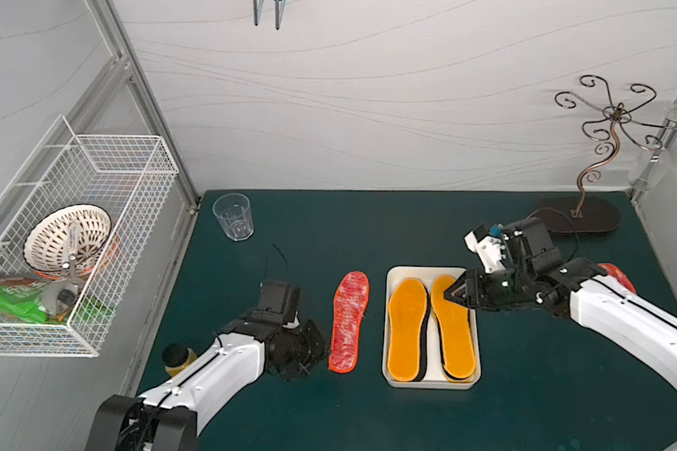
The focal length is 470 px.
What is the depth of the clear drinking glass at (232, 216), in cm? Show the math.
Endpoints: (230, 192), (234, 241)
Physical size ≈ 12.0 cm
Size in the image = sqrt((234 - 230)^2 + (241 - 192)^2) = 49 px
Depth = focal length * physical size / size in the image = 470 * 12.0 / 49 = 115.1 cm
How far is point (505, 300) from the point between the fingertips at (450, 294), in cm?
13.2
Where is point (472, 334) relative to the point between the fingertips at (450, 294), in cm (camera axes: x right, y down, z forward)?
5.4, 9.2, 8.8
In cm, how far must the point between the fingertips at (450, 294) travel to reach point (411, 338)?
15.5
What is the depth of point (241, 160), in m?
1.181
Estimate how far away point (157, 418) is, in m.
0.464
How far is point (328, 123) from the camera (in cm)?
111.3
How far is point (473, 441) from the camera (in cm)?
84.3
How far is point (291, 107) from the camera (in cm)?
107.1
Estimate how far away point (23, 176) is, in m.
0.712
